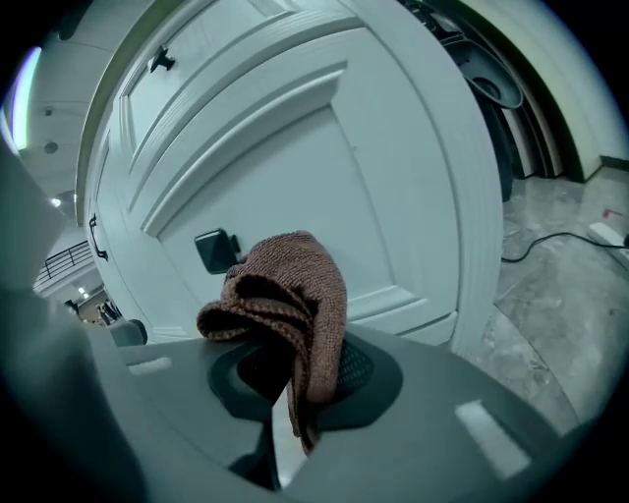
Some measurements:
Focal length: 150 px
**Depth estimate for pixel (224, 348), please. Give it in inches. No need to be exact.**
About 2 in

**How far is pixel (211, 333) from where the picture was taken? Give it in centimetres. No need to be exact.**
About 6 cm

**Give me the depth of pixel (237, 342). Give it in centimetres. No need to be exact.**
About 6 cm

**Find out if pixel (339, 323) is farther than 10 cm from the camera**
No

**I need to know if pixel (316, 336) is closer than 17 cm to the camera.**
Yes

